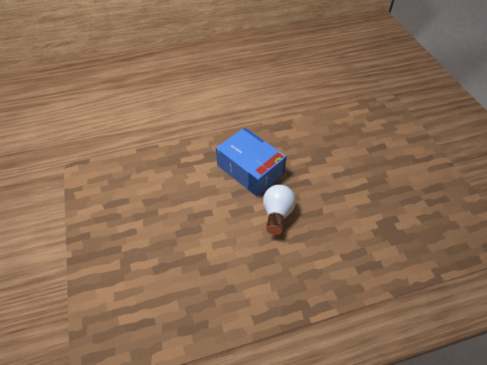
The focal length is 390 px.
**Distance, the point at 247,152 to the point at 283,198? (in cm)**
11.3 centimeters

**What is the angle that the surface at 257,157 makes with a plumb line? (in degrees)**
90°

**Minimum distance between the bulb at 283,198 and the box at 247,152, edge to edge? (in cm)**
1.7 centimeters

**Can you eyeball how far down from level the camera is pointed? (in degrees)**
52°

